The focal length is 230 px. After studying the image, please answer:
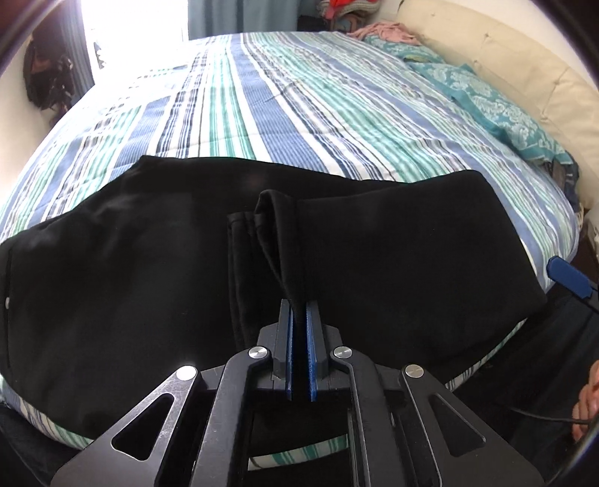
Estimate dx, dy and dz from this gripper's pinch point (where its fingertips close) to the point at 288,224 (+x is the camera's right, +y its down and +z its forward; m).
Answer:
(-0.005, -0.049, 0.010)

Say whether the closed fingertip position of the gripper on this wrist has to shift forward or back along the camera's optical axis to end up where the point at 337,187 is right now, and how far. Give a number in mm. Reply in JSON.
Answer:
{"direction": "forward", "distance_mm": 48}

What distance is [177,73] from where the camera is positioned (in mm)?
461

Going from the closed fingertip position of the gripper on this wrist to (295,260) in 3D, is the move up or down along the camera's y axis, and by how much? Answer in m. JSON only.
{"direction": "up", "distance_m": 0.028}

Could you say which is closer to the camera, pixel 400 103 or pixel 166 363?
pixel 166 363

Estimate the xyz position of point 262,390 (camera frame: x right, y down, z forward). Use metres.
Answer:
(-0.011, 0.045, 0.062)

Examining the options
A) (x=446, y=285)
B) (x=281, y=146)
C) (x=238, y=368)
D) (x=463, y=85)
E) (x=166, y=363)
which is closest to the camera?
(x=238, y=368)

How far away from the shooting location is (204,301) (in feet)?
0.42

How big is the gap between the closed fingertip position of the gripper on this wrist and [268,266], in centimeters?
3.0

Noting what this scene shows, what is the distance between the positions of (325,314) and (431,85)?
919 millimetres

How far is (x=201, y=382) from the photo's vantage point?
0.204 ft

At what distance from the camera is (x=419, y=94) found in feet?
1.68

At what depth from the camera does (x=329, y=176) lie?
18.5 cm

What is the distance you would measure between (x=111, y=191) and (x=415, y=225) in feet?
0.88

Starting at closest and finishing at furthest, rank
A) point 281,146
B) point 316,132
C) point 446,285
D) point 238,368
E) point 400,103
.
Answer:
point 238,368, point 446,285, point 281,146, point 316,132, point 400,103

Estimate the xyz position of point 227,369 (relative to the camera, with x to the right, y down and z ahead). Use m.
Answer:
(-0.023, 0.040, 0.065)

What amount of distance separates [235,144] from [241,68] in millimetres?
421

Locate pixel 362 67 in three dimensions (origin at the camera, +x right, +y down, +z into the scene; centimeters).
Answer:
(23.1, -62.9, 60.1)

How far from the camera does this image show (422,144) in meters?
0.31

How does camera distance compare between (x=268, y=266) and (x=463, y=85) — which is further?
(x=463, y=85)

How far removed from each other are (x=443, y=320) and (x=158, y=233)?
8.28 inches

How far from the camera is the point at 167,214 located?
158mm

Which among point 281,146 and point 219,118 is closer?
point 281,146

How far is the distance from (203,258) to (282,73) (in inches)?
21.24

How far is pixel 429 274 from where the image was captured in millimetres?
141

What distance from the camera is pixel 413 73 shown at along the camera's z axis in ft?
2.08

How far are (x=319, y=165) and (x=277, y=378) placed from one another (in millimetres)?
212
